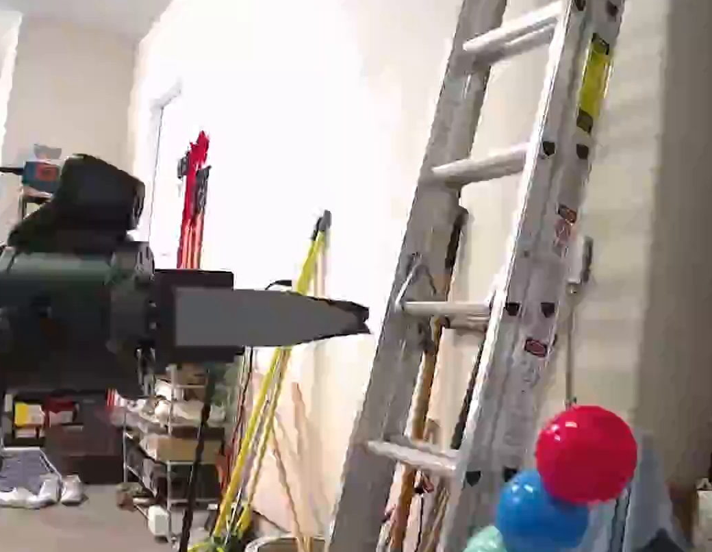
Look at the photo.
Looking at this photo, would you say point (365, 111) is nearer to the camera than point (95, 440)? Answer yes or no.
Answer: Yes
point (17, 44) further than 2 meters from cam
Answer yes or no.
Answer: Yes
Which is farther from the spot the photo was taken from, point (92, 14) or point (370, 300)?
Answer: Point (92, 14)
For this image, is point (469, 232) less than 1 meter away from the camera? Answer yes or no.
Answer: No
